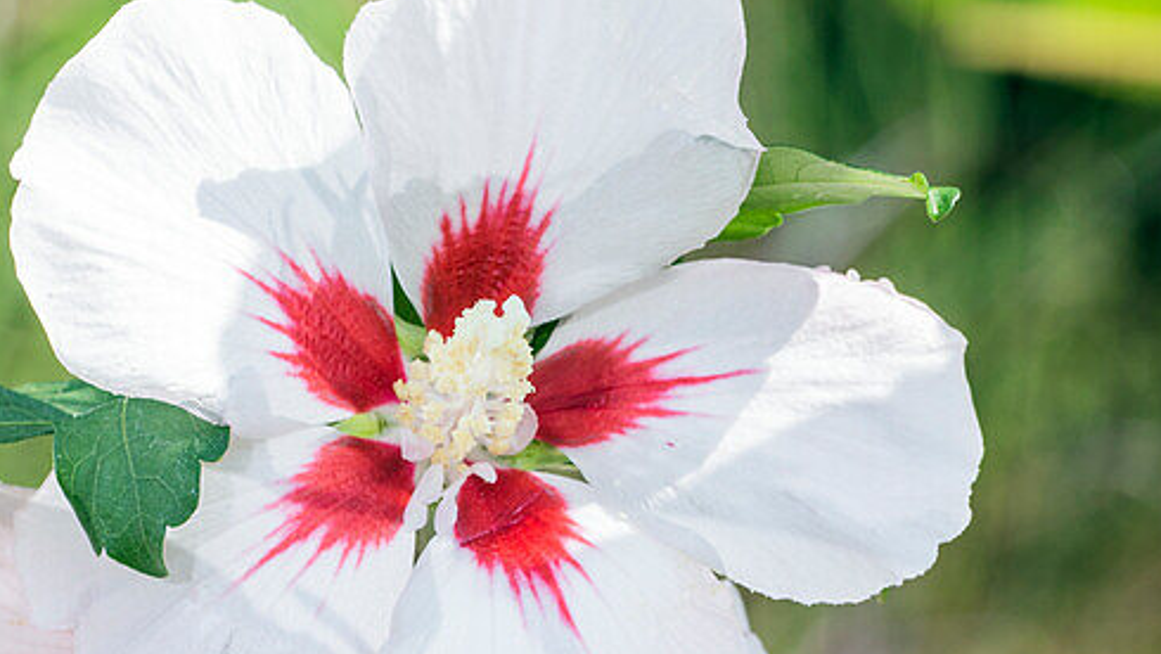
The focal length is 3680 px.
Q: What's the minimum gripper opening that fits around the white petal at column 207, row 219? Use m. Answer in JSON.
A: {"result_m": 0.04}
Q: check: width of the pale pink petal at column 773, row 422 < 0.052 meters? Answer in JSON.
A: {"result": true}
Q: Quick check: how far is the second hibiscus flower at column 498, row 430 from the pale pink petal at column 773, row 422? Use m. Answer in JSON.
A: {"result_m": 0.03}
